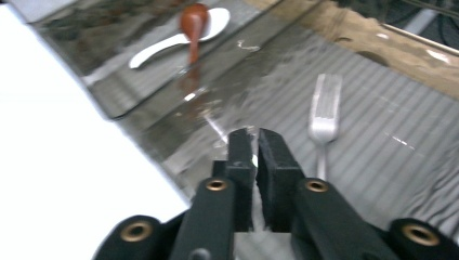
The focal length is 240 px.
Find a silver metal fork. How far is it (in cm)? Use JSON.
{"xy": [324, 115], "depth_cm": 22.0}
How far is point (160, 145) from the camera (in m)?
0.206
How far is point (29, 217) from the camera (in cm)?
21.1
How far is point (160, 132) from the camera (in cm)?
19.4
